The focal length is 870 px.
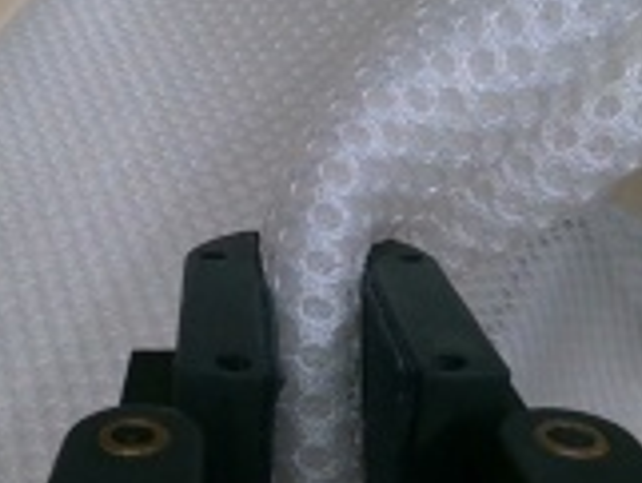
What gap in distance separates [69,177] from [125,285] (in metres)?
0.032

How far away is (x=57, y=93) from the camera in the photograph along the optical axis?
21.4 centimetres

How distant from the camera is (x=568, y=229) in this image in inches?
8.77

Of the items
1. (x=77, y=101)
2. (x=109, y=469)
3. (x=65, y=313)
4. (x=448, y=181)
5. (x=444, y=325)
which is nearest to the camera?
(x=109, y=469)

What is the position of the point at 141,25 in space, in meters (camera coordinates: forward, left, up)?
(0.224, 0.047, 0.055)

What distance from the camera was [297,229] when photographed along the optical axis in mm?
103

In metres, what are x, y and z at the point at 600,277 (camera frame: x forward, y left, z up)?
(0.223, -0.069, -0.009)

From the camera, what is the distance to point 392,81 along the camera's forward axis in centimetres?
10.8

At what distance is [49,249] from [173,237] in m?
0.028

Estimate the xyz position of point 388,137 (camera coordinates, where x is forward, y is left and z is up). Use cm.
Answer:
(10.6, -0.8, 1.2)

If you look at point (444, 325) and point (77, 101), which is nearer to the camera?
point (444, 325)

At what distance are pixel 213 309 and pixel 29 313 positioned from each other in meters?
0.105

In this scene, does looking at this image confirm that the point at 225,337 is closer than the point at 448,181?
Yes

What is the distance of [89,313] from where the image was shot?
0.185 metres

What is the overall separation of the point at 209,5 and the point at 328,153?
0.130 metres

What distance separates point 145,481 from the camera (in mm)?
66

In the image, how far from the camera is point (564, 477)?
7.0 cm

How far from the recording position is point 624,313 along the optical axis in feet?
0.726

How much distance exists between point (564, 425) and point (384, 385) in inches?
0.73

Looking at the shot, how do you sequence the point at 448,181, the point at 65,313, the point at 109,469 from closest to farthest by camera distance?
the point at 109,469 < the point at 448,181 < the point at 65,313

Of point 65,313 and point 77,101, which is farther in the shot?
point 77,101

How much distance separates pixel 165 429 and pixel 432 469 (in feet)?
0.083

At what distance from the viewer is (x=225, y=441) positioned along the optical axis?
0.080 meters
